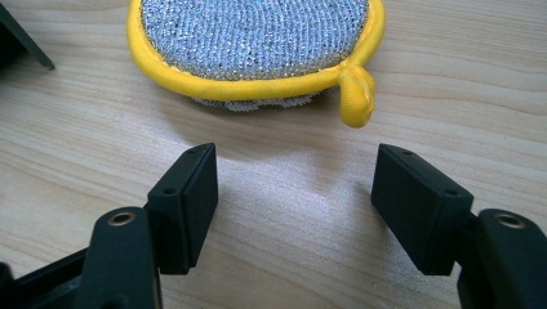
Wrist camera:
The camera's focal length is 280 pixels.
How far is pixel (149, 160) away from pixel (238, 215), in cm?
4.5 cm
closer one? pixel (136, 52) / pixel (198, 198)
pixel (198, 198)
I'd like the distance from the camera to pixel (54, 165). Answer in cm.
11.6 cm
Which of pixel (87, 228) and pixel (395, 218) is at the front, depth-wise?
pixel (395, 218)
I want to know how far pixel (149, 160) is from the camera. Answer in cm.
11.7 cm
need distance pixel (198, 198) to pixel (395, 218)
Answer in cm.
5.6 cm
please estimate depth for pixel (238, 215)
Answer in cm.
10.6 cm
Please determine how far apart pixel (136, 52) and pixel (54, 165) are. Answer in cm.
5.9 cm
